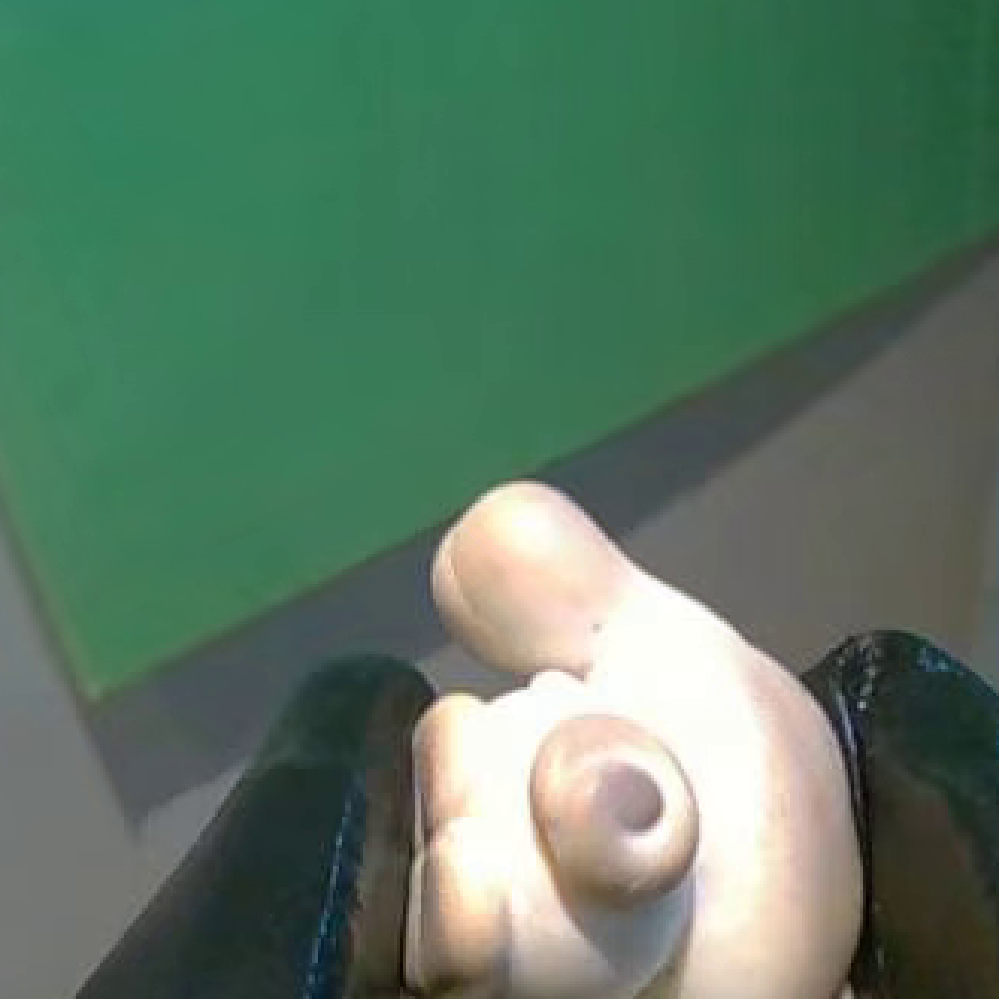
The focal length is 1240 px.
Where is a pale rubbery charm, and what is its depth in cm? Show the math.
Location: (637, 827)
Edges: (412, 888), (856, 908)
Apparent span = √((856 − 412)² + (908 − 888)²) = 444 px
True span ≈ 3.0 cm
Depth = focal length × true span / apparent span = 1240 × 3.0 / 444 = 8.4 cm
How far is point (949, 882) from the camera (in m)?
0.07
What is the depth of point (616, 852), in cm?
7.7
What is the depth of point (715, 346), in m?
0.56
